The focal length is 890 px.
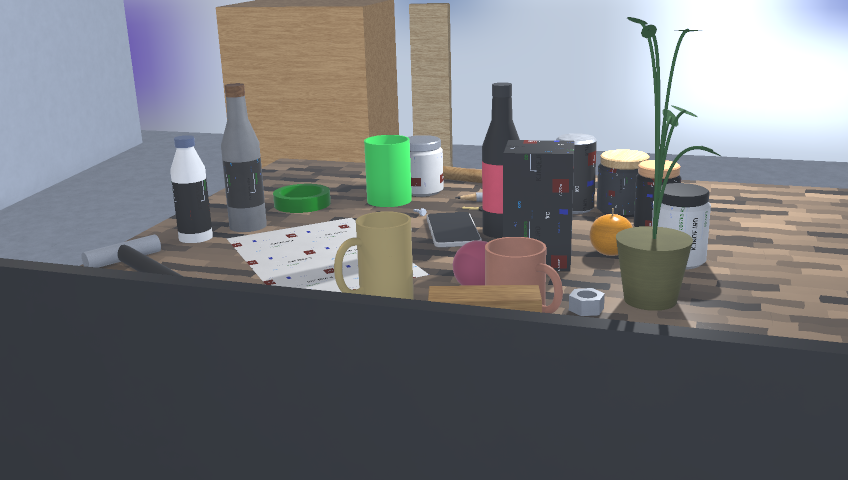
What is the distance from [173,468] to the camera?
2.958 feet

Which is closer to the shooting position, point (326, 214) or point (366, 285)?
point (366, 285)

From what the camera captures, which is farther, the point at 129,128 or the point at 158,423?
the point at 129,128

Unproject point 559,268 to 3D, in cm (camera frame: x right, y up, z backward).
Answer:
(18.6, -3.9, -122.8)

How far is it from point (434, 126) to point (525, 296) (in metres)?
3.478

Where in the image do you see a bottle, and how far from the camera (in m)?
[242, 166], 1.394 m

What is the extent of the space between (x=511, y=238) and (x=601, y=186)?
1.322 feet

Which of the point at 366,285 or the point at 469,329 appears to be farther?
the point at 366,285

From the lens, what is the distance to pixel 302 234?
1.410m

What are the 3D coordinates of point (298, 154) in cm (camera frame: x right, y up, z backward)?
(-61.8, 42.1, -439.3)

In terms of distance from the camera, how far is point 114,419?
905mm

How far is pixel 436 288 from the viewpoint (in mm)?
1008

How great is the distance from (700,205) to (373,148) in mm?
564

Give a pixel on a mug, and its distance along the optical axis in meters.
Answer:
(388, 170), 1.515 meters

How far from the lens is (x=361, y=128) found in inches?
167.12

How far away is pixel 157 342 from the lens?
0.854 metres

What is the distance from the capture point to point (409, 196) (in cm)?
155.5

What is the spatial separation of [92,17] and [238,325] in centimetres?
543.8

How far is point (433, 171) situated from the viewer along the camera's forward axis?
1.577 metres
